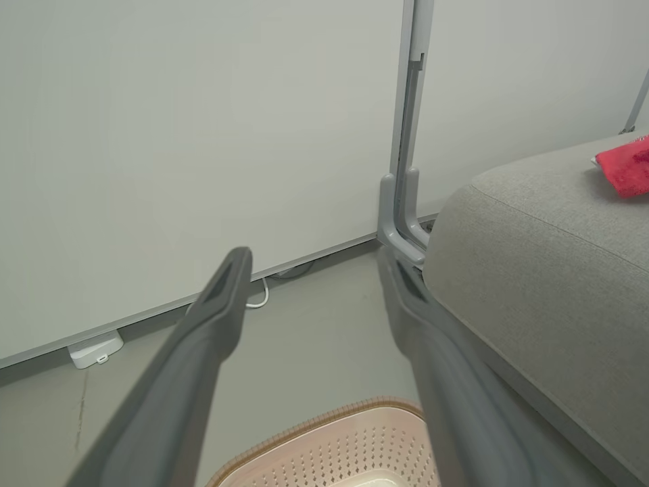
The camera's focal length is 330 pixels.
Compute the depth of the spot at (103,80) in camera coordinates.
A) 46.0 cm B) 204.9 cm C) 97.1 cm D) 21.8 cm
A

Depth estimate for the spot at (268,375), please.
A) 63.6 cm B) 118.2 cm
A

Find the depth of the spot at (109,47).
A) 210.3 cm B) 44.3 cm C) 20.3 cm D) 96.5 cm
B

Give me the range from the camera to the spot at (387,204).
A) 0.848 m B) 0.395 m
A

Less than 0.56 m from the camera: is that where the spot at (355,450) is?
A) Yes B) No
A

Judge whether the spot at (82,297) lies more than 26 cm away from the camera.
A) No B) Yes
B

